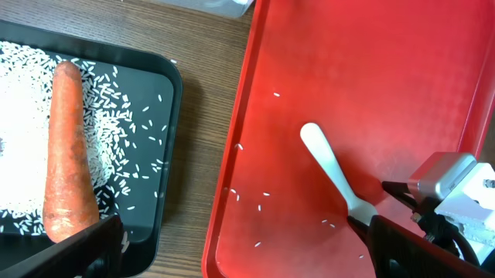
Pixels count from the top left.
Q1. To line the hand up with the red tray at pixel (377, 66), how far left or right, and how far up or down? Roughly is fine.
A1. right by 14 centimetres / up by 2 centimetres

Q2. left or right to line up w/ the orange carrot at pixel (69, 205)?
A2. left

Q3. How far ahead of the fingertips is the red tray at pixel (377, 66), measured along the gripper's pointing direction? Roughly is fine.
A3. 21 centimetres

